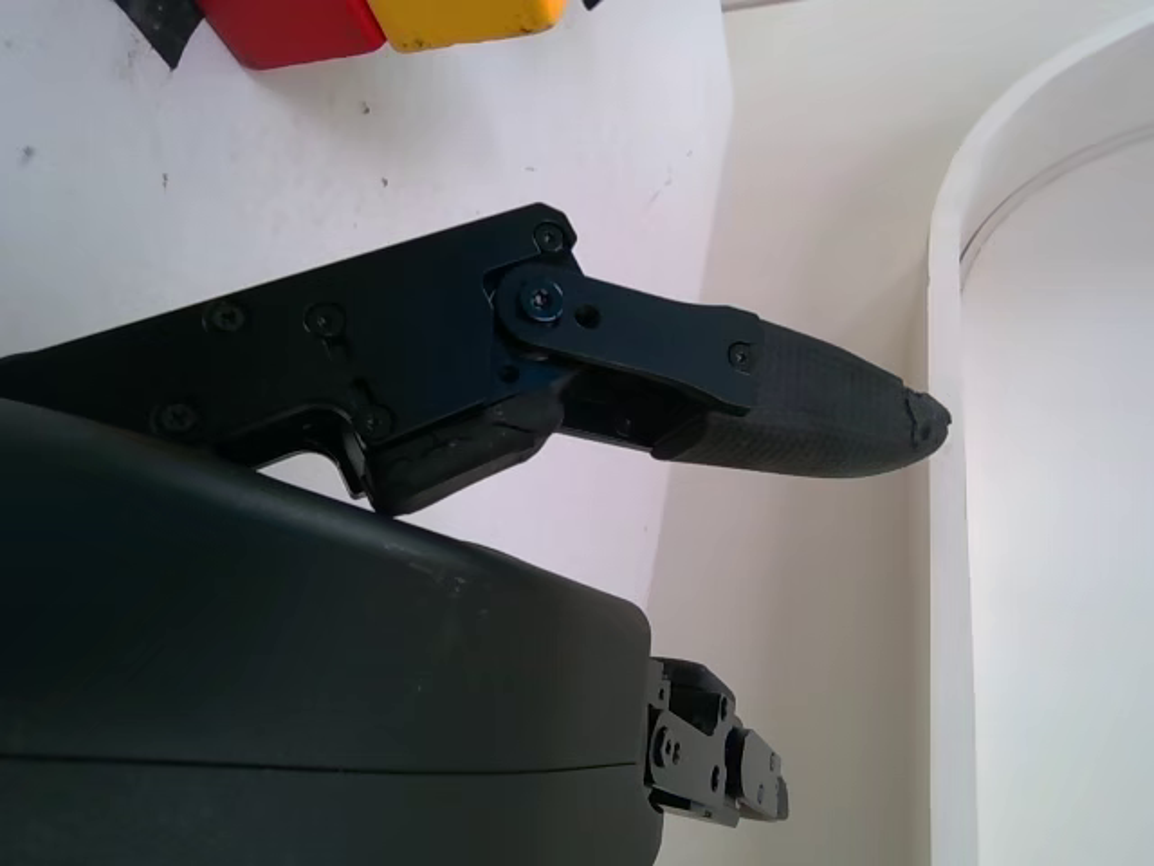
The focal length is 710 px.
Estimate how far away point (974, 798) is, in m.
0.510
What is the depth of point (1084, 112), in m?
0.915
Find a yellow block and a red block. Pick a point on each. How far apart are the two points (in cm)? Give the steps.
Yellow block: pixel (419, 26), depth: about 17.4 cm
Red block: pixel (271, 35), depth: about 18.5 cm
Gap across the image: about 4.2 cm
Depth gap = 18.5 - 17.4 = 1.1 cm
Total distance = sqrt(gap across the image^2 + depth gap^2) = sqrt(4.2^2 + 1.1^2) = 4.3 cm
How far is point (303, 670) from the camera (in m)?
0.059
